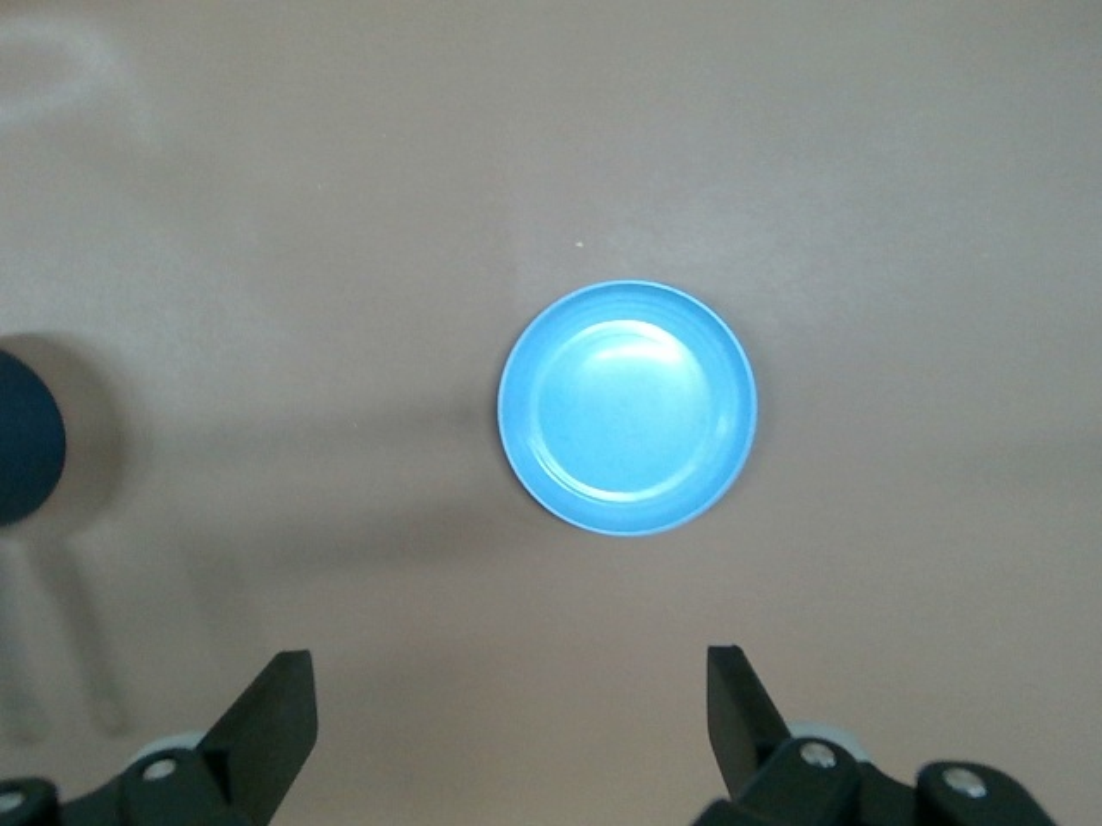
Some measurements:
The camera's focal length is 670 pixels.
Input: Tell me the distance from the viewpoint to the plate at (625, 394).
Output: That's 52.8 centimeters.
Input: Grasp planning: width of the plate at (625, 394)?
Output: Around 20.1 centimeters, I'd say.
